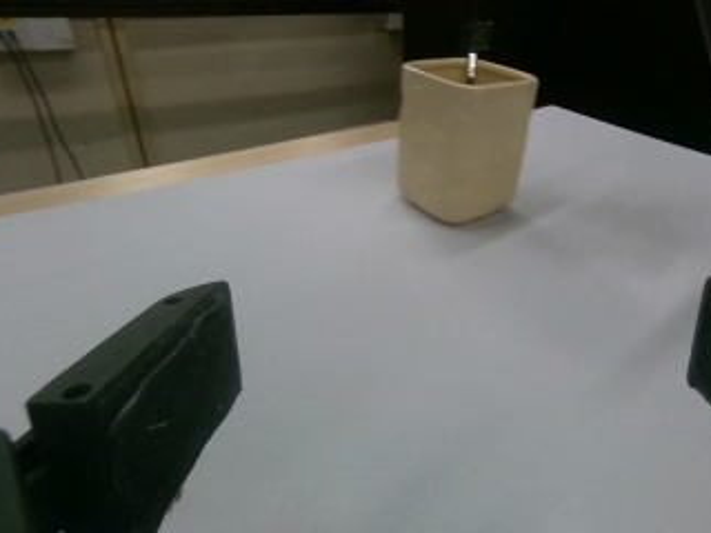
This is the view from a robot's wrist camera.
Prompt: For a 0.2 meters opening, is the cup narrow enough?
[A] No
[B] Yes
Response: B

